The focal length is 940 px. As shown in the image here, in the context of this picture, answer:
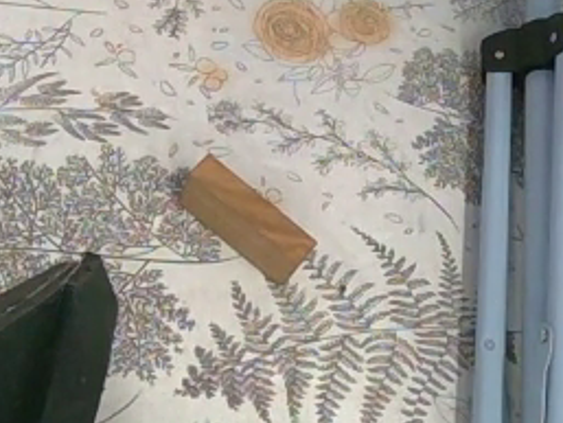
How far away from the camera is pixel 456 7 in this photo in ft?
1.666

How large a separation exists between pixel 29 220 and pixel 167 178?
2.39 inches

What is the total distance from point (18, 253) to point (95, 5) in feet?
0.416

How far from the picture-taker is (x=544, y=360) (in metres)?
0.388

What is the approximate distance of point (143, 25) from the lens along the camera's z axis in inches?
17.88

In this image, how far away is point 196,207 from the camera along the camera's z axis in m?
0.415

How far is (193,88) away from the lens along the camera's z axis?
0.447 m

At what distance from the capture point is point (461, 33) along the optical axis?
502 millimetres

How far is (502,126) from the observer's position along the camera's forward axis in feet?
1.509

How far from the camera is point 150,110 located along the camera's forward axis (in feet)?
1.437

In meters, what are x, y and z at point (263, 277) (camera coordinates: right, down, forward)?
(-0.006, 0.028, 0.420)

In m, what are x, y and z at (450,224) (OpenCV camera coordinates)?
(0.083, 0.006, 0.453)

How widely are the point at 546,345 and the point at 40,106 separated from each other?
0.242 m

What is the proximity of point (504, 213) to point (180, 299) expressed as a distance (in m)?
0.156

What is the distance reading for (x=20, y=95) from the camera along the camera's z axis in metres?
0.426

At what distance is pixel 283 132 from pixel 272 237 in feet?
0.234

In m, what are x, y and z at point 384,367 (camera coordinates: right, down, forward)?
(0.046, 0.068, 0.417)

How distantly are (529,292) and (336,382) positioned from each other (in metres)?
0.093
